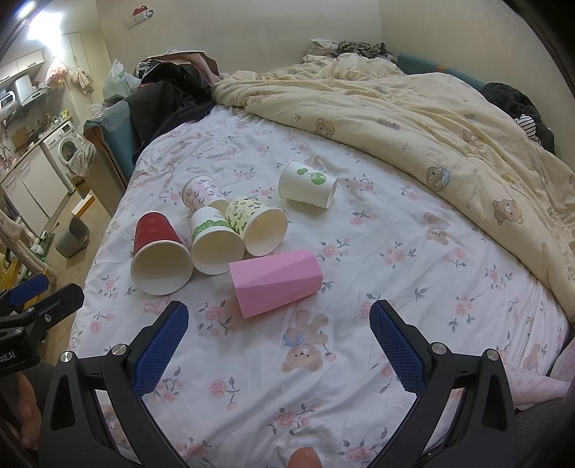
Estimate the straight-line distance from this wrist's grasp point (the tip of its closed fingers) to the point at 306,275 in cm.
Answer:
10.9

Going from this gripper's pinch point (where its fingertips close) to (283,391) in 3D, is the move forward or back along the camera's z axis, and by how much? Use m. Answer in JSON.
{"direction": "forward", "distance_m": 0.053}

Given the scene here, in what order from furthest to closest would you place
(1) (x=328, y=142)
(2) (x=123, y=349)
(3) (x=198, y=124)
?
(3) (x=198, y=124)
(1) (x=328, y=142)
(2) (x=123, y=349)

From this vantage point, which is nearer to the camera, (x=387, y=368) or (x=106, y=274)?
(x=387, y=368)

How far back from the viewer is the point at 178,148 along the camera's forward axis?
0.554 metres

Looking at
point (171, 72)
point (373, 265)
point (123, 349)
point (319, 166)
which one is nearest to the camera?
point (123, 349)

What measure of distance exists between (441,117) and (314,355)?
0.643 m

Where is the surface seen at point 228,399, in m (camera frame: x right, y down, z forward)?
(-0.053, 0.171, 0.187)

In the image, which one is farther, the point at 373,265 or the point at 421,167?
the point at 421,167

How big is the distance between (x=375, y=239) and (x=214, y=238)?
0.223 m

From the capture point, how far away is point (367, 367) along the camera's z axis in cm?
19.1

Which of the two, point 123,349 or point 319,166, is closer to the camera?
point 123,349

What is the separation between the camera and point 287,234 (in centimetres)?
33.2

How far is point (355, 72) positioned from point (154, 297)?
45.05 inches

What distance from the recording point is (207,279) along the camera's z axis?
295mm

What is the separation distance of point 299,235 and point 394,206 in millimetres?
168

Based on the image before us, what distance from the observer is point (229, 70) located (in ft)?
3.723

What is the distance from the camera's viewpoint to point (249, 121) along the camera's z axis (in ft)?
2.093

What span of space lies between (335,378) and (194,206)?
0.312 meters

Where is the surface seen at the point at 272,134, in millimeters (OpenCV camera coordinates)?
(-16, -284, 552)

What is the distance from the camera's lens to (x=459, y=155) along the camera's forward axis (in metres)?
0.316

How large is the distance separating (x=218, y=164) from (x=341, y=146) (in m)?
0.290

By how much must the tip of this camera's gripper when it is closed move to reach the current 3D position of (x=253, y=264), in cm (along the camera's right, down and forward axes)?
(-2.8, -0.9, 10.6)

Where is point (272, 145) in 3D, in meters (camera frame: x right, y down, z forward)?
(-0.015, -0.231, 0.514)

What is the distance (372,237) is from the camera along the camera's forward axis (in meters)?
0.306

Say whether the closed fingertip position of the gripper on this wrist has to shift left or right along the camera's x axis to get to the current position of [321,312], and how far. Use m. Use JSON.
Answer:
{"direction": "right", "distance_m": 0.049}

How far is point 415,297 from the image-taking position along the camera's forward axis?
0.232m
